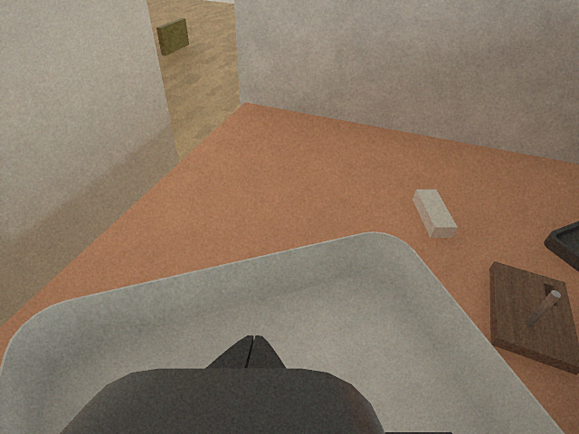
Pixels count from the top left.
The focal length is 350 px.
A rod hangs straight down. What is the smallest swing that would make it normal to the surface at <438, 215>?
~0°
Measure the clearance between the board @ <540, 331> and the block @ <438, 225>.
~5.7cm
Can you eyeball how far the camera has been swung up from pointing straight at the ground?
~49°
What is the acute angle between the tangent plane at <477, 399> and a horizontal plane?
~90°
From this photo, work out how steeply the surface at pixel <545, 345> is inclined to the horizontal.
~0°
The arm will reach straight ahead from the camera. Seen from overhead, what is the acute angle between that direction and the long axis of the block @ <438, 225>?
~4°
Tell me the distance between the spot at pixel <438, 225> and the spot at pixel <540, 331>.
~15.5cm
